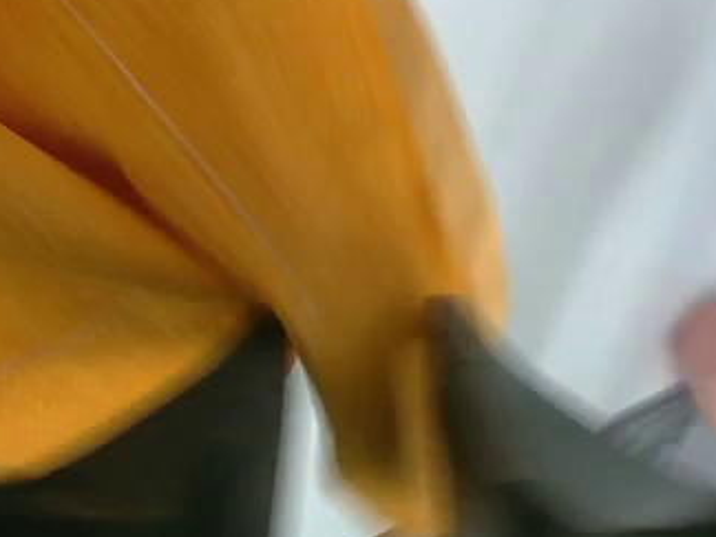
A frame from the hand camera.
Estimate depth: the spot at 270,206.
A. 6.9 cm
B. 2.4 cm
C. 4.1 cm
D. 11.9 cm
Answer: D.
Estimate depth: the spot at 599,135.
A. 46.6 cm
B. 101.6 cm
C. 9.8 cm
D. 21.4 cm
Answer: A.
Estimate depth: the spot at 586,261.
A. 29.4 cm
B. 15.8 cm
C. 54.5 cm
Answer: C.
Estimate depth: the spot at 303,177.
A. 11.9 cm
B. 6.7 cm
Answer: A.
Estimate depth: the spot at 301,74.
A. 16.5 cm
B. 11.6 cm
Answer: B.
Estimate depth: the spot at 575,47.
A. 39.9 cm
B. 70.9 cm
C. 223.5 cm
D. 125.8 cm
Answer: A.
